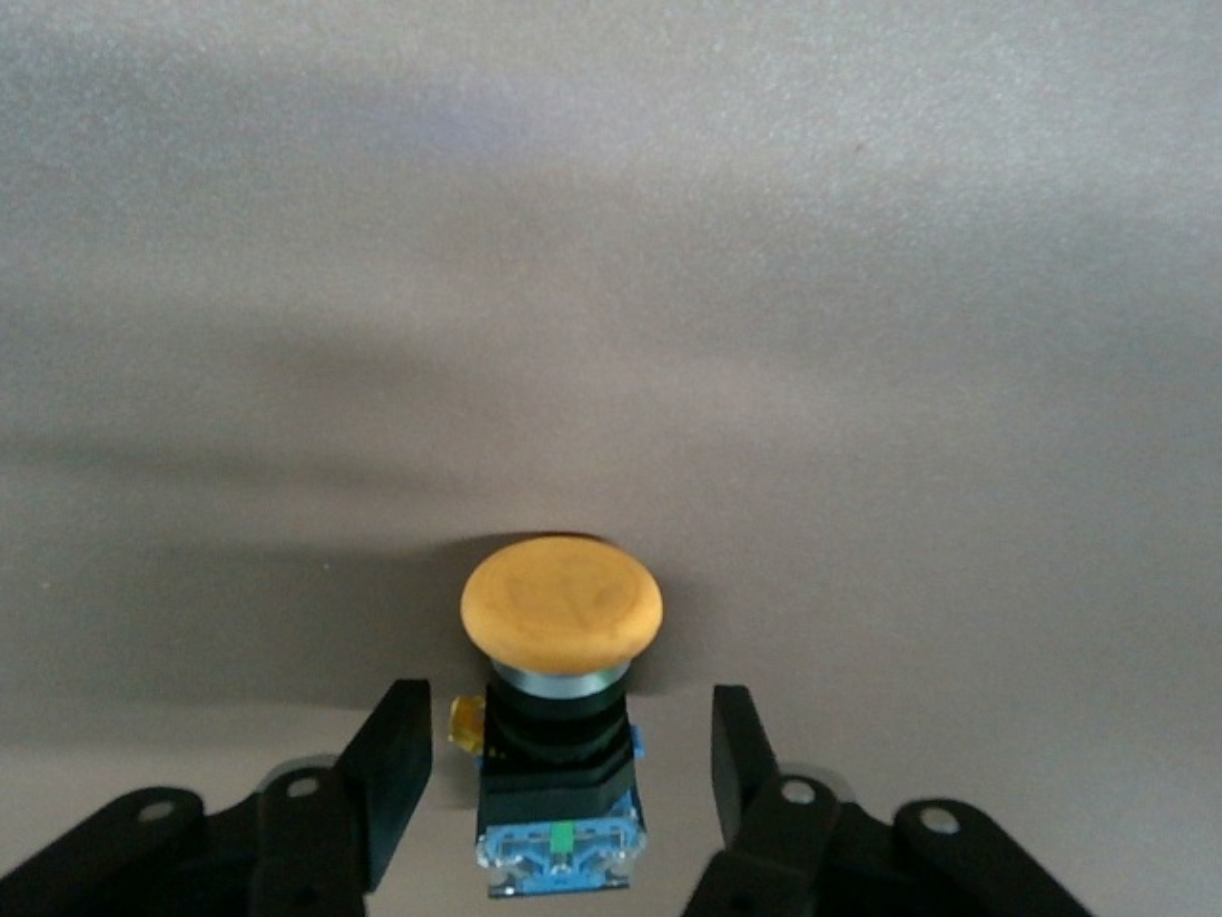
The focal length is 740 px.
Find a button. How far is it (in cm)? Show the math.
Position in the image: (560, 604)
Edge pixels: (461, 605), (663, 605)
Size in pixels = 663 - 461 = 202 px
Real size ≈ 3.8 cm
Depth = focal length · real size / size in pixels = 740 · 3.8 / 202 = 13.9 cm
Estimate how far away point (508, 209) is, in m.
0.129
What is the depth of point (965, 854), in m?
0.099
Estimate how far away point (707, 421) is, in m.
0.150
